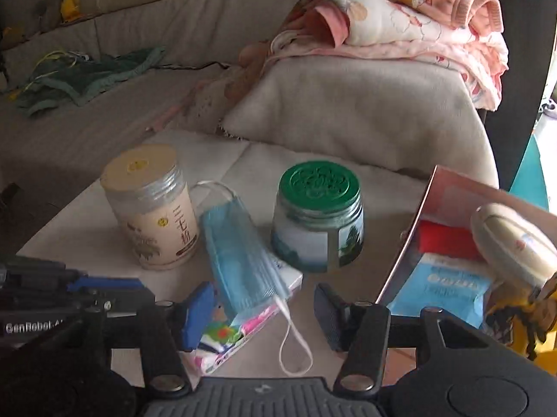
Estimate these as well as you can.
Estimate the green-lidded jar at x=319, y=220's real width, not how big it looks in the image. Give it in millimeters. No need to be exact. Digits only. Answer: 74
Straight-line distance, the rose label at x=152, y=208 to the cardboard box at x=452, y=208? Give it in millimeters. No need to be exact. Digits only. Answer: 293
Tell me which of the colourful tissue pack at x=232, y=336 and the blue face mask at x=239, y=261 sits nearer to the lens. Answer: colourful tissue pack
